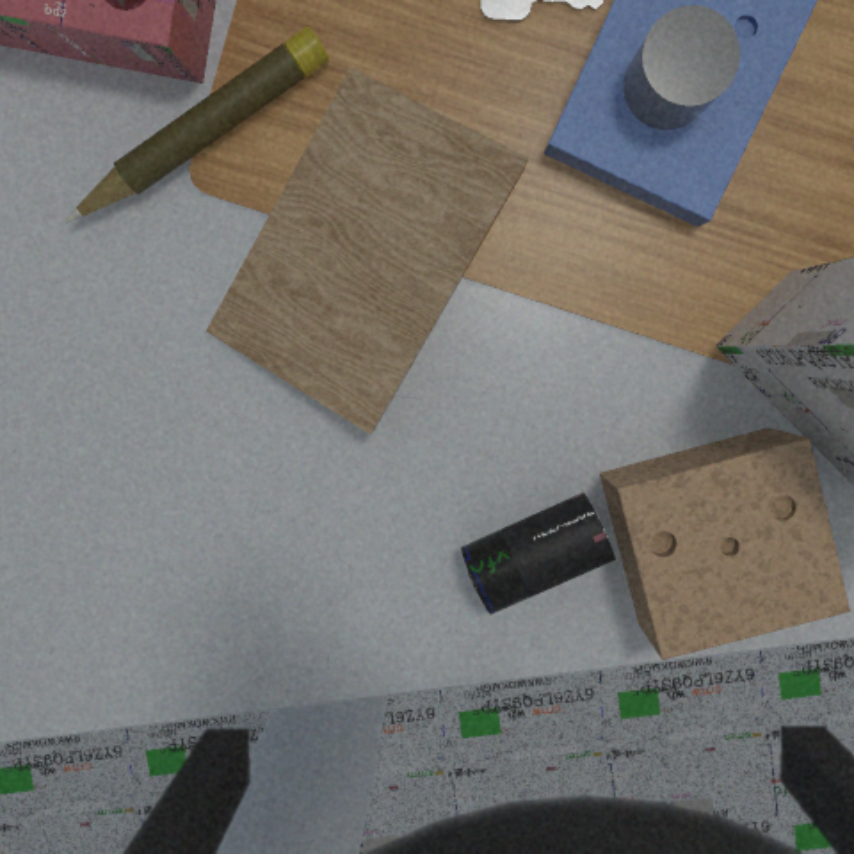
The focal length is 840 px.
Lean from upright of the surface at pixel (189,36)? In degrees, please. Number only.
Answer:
0
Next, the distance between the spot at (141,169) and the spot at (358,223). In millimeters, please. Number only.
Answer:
96
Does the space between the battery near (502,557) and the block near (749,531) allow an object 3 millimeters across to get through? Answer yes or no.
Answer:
yes
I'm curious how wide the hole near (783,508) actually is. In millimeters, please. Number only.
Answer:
11
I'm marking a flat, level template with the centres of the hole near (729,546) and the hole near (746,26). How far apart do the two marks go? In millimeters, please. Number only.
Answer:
215
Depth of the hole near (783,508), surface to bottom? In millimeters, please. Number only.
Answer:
4
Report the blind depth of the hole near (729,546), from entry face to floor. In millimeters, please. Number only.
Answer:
6
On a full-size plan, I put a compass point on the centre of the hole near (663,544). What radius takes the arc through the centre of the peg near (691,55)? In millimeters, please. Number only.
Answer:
190
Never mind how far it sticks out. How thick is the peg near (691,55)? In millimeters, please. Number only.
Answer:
37
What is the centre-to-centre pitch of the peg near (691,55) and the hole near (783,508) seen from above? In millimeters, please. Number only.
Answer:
181
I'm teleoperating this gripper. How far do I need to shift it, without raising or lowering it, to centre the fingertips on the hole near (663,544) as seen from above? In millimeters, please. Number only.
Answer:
77
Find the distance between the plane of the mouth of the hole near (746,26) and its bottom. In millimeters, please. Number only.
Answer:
4
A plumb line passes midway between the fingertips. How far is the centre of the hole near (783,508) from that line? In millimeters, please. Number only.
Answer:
124
